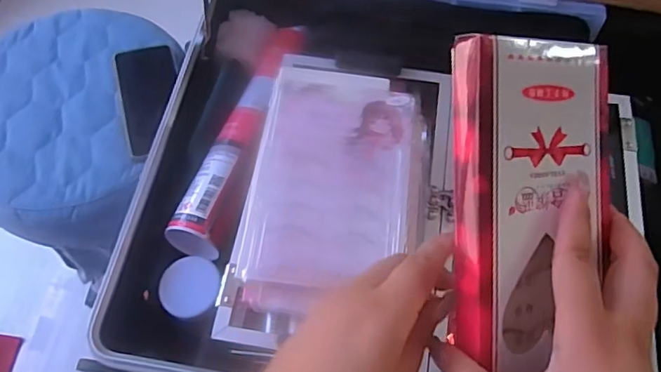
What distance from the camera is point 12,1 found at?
1540 millimetres

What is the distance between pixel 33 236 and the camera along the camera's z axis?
0.661 metres

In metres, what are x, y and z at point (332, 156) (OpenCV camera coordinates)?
(0.001, -0.020, 0.372)

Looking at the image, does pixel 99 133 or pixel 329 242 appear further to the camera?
pixel 99 133

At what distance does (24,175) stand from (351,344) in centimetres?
56.4

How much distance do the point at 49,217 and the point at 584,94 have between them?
23.42 inches

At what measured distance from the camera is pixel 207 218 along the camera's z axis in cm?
46.2

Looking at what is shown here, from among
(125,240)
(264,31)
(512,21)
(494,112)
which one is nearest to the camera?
(494,112)

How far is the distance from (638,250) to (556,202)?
0.045m

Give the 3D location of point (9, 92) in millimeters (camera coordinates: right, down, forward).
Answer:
(-426, -124, 705)

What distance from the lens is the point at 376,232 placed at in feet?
1.148

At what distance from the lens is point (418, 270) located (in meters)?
0.256

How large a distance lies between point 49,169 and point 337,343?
0.545 meters

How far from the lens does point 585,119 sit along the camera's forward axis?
27.5cm

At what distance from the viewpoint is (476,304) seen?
0.821ft

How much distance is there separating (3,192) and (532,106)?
0.624 meters

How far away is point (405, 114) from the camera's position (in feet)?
1.282

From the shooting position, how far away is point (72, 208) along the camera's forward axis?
2.072ft

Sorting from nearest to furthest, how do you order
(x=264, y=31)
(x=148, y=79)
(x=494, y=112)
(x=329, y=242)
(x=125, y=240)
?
(x=494, y=112) → (x=329, y=242) → (x=125, y=240) → (x=264, y=31) → (x=148, y=79)

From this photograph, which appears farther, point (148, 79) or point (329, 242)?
point (148, 79)

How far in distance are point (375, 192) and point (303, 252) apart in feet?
0.210

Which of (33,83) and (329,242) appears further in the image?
(33,83)

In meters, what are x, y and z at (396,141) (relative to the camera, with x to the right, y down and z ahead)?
(0.047, -0.032, 0.380)
